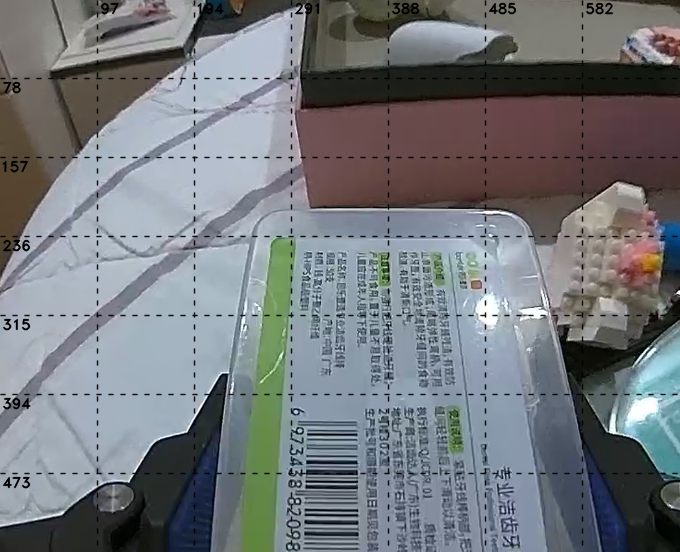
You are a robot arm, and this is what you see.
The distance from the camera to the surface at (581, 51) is 11.3 inches.
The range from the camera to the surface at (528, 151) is 7.7 inches.
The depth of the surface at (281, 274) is 4.0 inches.
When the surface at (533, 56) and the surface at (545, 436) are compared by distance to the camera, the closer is the surface at (545, 436).
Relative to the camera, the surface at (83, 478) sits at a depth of 5.7 inches.
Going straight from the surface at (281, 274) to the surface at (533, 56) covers 9.8 inches.
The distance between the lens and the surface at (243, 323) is 3.7 inches.
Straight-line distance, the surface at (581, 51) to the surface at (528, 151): 5.6 inches.
